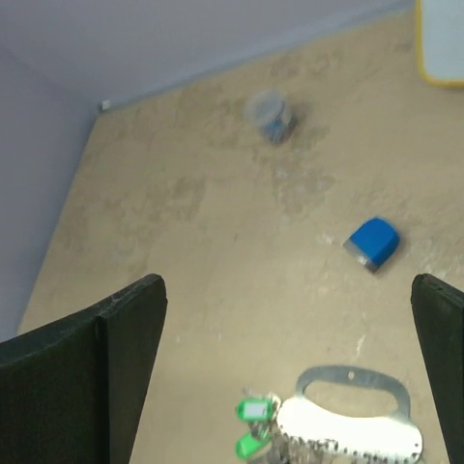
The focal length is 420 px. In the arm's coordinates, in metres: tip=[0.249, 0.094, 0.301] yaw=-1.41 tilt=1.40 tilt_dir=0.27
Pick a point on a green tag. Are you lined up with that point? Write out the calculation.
Green tag: pixel (255, 408)
Spot straight below the gripper: (457, 384)
Offset right in the picture ≈ -0.214 m
Offset up in the picture ≈ -0.011 m
Picture right, in the arm's axes = (cos(yaw), sin(yaw)) = (cos(-1.41), sin(-1.41)) = (0.160, -0.987)
Picture up, in the arm's axes = (-sin(yaw), cos(yaw)) = (0.987, 0.160)
Move = offset right × picture right + offset up × picture up = -0.214 × (0.160, -0.987) + (-0.011) × (0.987, 0.160) = (-0.045, 0.209) m
Goal = tip + move = (0.249, 0.094) + (-0.045, 0.209) = (0.204, 0.303) m
Length of the move = √((-0.045)² + 0.209²) = 0.214 m
Lined up (within 0.02 m)? 0.214 ≥ 0.02, so no
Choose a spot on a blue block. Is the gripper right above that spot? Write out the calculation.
Blue block: pixel (371, 244)
Spot straight below the gripper: (457, 384)
Offset right in the picture ≈ -0.059 m
Offset up in the picture ≈ 0.144 m
Picture right, in the arm's axes = (cos(yaw), sin(yaw)) = (cos(-1.41), sin(-1.41)) = (0.160, -0.987)
Picture up, in the arm's axes = (-sin(yaw), cos(yaw)) = (0.987, 0.160)
Move = offset right × picture right + offset up × picture up = -0.059 × (0.160, -0.987) + 0.144 × (0.987, 0.160) = (0.133, 0.081) m
Goal = tip + move = (0.249, 0.094) + (0.133, 0.081) = (0.382, 0.175) m
Length of the move = √(0.133² + 0.081²) = 0.156 m
Lined up (within 0.02 m)? 0.156 ≥ 0.02, so no
